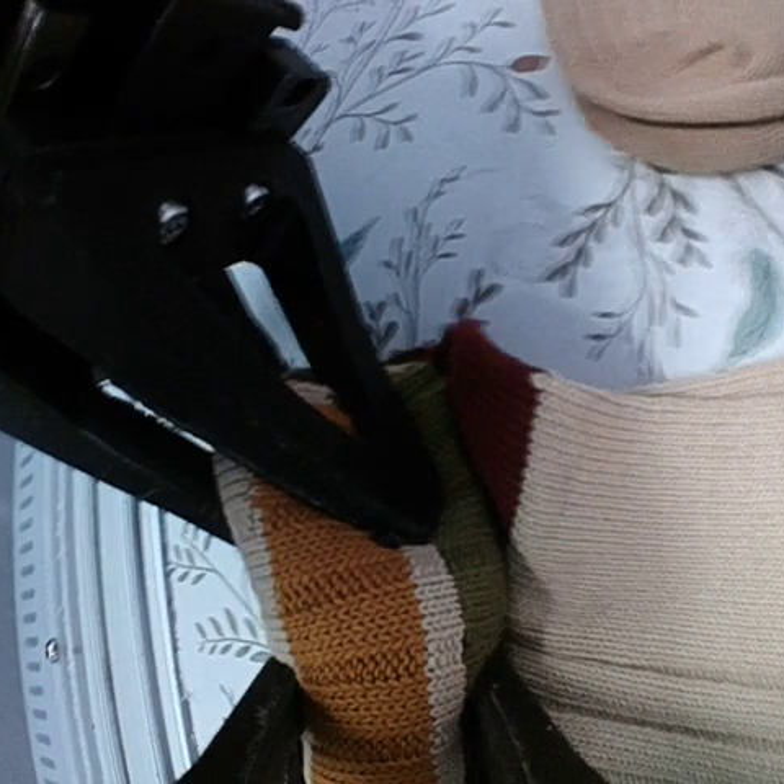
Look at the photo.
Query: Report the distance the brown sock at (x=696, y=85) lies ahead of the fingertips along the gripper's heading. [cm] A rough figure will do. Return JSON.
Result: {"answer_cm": 5}
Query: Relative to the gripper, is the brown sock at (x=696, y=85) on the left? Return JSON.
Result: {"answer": false}
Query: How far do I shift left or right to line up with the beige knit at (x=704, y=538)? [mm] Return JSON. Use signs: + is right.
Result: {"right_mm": 54}
